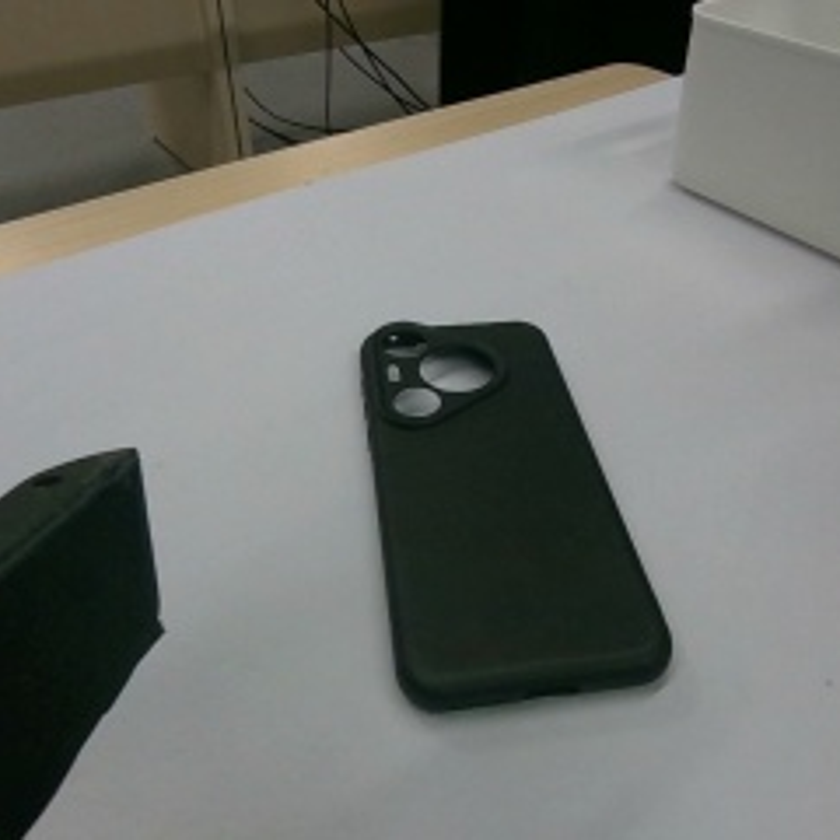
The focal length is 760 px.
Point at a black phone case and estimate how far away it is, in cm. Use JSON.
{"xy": [526, 621], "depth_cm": 21.5}
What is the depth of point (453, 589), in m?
0.22
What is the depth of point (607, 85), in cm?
63.1
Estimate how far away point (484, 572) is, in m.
0.23
